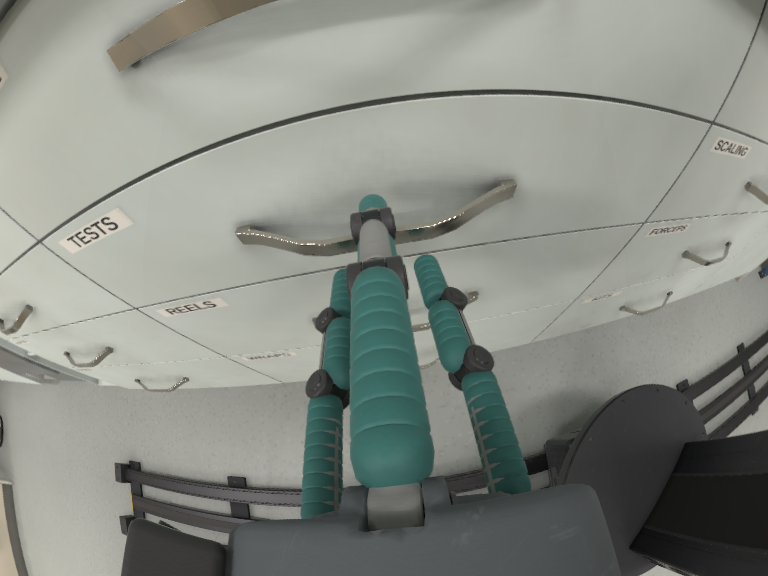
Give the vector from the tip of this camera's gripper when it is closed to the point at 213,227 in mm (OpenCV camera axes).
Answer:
(-123, -29, 21)

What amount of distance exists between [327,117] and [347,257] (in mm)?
134

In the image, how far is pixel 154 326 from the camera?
0.33 metres

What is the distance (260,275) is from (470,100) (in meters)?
0.22

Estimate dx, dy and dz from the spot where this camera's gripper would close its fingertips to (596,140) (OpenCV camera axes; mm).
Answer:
(147, -88, -16)

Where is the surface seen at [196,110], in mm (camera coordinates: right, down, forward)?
(-94, -89, 116)

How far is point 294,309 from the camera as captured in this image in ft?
1.10

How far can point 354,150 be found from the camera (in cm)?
16.1

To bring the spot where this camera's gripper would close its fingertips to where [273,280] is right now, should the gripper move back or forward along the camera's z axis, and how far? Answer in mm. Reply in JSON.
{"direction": "forward", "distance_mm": 100}

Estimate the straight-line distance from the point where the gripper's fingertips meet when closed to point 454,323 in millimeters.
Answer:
57

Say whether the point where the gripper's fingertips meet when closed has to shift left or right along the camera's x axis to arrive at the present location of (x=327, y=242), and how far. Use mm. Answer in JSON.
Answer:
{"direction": "left", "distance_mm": 34}

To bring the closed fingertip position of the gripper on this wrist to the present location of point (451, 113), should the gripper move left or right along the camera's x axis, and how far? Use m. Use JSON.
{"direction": "right", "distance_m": 0.037}

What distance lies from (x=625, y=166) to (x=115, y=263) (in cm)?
44.7

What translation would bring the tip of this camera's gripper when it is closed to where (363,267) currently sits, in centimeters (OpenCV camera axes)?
(-0.6, 0.8, -8.2)

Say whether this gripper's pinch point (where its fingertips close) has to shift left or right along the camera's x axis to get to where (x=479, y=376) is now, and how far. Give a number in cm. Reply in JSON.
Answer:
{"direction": "right", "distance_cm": 4.0}

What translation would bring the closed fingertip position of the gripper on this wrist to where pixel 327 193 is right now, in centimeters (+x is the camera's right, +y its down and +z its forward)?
(-3.6, -4.6, 1.3)

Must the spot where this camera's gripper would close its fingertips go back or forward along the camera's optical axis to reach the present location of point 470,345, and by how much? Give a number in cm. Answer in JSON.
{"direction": "back", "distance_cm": 4.5}

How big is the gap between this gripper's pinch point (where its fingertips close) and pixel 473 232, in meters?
0.11

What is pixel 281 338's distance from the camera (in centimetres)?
41.4

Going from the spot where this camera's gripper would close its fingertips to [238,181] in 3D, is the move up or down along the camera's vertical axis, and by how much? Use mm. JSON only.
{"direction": "up", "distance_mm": 51}
